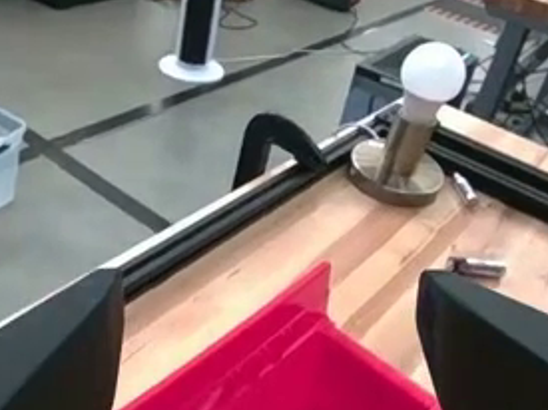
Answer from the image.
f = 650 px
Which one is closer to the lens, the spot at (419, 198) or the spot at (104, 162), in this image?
the spot at (419, 198)
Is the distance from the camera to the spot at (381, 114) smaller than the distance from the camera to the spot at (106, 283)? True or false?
false
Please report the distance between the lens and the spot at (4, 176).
1816 millimetres
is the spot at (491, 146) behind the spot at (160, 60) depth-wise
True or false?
false
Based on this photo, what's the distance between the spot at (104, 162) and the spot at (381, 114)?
1603 millimetres
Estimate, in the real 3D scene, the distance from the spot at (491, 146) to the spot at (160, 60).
2443 millimetres
